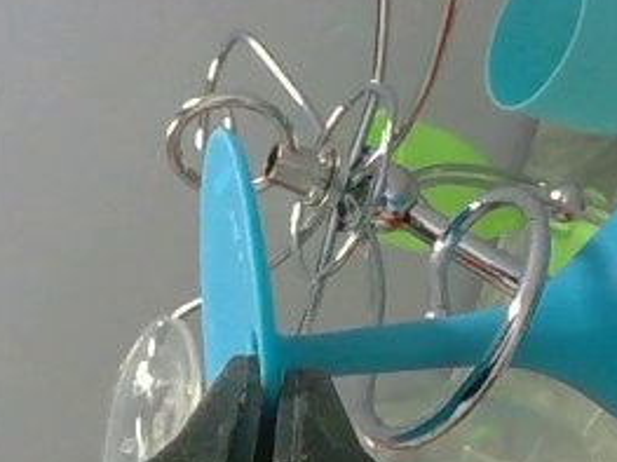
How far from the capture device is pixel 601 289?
164 millimetres

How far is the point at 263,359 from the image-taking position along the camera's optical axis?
0.14 m

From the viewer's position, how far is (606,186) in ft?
2.28

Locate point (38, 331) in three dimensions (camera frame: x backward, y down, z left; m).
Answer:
(-0.721, 0.072, 0.191)

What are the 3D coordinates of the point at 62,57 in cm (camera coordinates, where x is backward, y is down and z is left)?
(-69.3, -11.7, 16.6)

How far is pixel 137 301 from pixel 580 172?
0.33 metres

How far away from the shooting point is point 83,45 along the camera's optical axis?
2.286 feet

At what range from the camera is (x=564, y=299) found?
168 millimetres

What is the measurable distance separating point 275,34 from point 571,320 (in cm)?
59.8

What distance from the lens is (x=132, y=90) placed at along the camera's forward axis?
28.04 inches

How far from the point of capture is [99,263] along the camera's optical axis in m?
0.73

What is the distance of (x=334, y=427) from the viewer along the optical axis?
11.1 cm

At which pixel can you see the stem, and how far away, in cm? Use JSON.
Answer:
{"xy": [411, 343], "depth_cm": 15.5}
